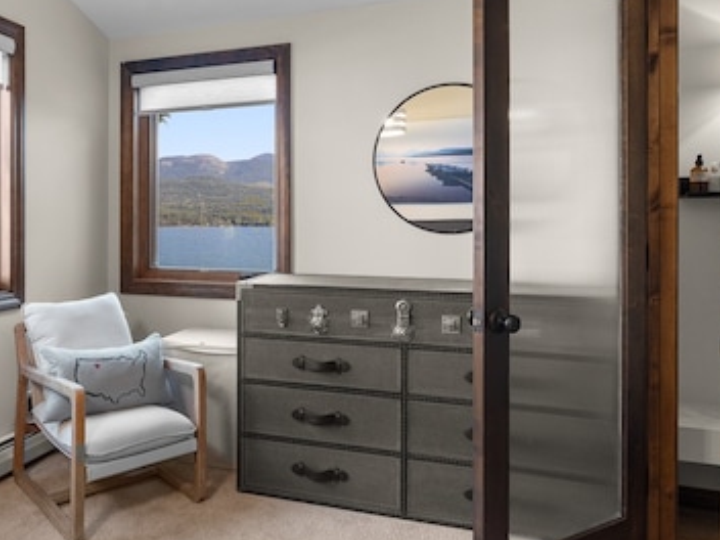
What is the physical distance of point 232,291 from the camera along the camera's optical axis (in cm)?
352

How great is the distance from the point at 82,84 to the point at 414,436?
2512 millimetres

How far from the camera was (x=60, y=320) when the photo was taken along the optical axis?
277 centimetres

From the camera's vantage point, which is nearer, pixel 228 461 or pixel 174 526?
pixel 174 526

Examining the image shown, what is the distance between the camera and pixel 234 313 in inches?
140

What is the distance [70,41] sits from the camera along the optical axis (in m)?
3.24

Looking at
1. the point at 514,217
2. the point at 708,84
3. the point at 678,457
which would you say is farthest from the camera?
the point at 708,84

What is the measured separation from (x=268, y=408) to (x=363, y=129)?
146 centimetres

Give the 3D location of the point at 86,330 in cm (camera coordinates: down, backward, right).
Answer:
(28, -284, -125)

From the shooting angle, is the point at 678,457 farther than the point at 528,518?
Yes

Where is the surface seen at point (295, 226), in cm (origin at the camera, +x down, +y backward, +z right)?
(-24, -347, -36)

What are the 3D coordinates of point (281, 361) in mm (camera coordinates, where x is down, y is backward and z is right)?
(390, -2839, -353)

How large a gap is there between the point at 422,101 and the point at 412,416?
152 centimetres

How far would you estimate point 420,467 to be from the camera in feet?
8.97

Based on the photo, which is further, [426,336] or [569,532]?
[426,336]

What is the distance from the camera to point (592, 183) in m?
2.25

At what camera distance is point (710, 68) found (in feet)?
9.70

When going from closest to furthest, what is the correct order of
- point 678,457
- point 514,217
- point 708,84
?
point 514,217
point 678,457
point 708,84

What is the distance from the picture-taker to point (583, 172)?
223 cm

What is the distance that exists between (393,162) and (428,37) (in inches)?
25.1

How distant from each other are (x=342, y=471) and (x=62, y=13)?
8.78 ft

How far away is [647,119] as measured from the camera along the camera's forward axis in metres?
2.29

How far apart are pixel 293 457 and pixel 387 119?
168 cm
